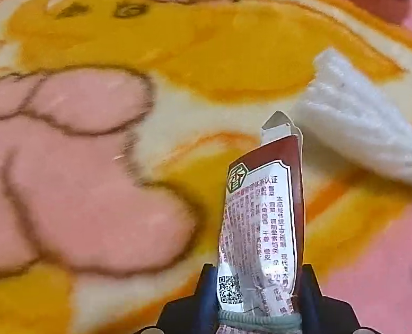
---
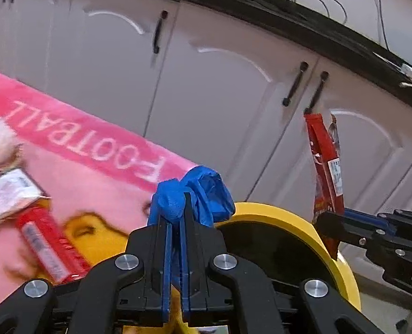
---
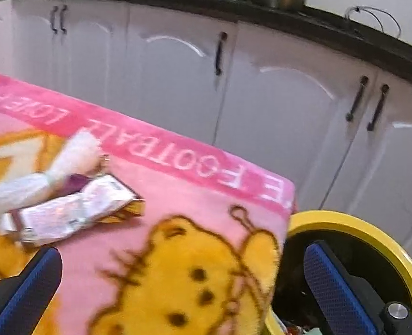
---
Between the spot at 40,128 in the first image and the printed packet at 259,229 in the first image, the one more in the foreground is the printed packet at 259,229 in the first image.
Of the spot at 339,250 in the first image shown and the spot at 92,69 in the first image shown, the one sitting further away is the spot at 92,69 in the first image shown.
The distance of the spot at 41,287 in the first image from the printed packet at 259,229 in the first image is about 10.0 cm.
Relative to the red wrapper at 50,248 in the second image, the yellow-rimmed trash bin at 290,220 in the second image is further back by 23.3 cm.
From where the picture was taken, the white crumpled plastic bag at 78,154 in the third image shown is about 28.1 cm away.
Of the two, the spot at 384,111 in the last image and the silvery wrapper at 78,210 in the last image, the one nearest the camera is the silvery wrapper at 78,210 in the last image.
